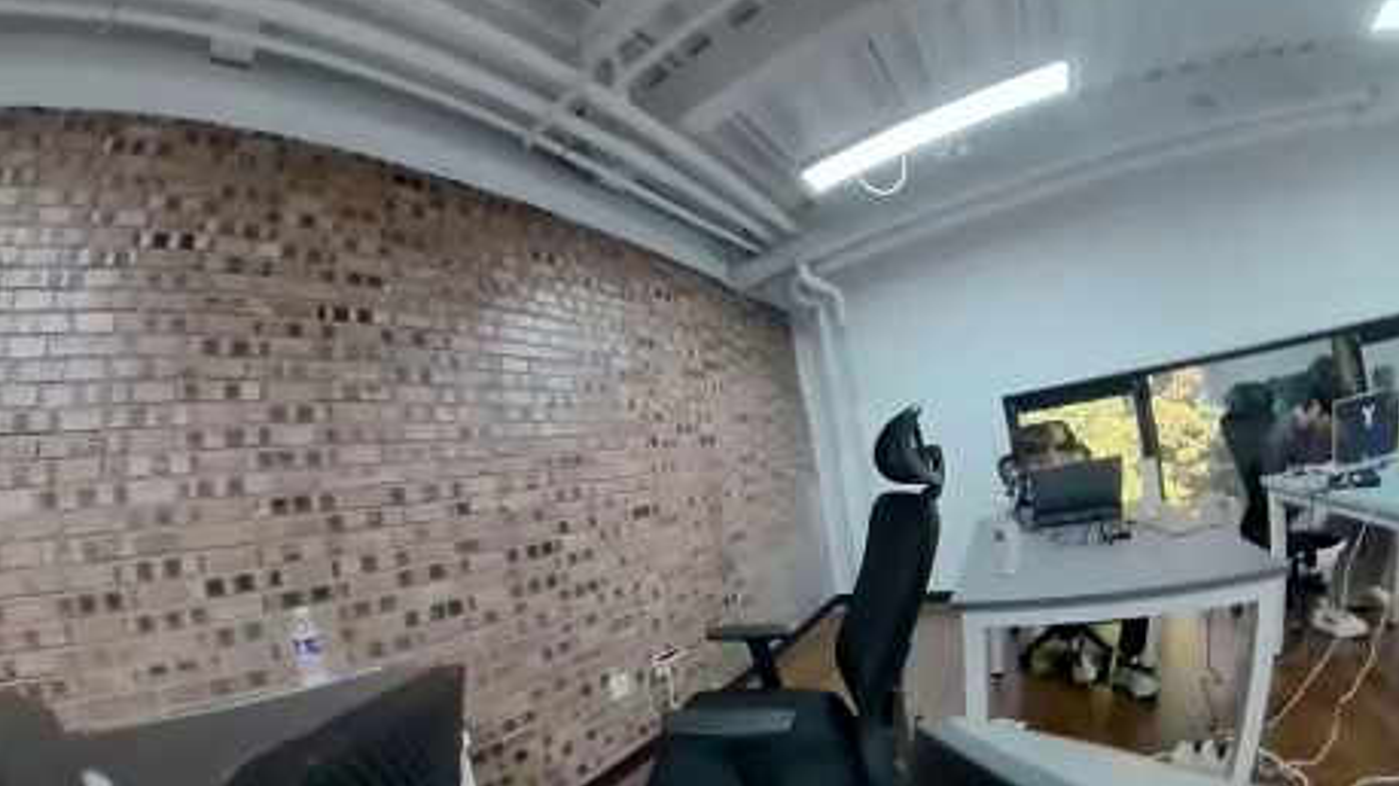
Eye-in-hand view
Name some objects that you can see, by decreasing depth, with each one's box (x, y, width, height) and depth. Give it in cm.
white fluorescent light: [802, 61, 268, 131]; 175.5 cm
laptop: [1027, 457, 95, 73]; 136.8 cm
clear plastic bottle: [994, 506, 27, 70]; 108.5 cm
clear plastic bottle: [290, 606, 42, 79]; 81.6 cm

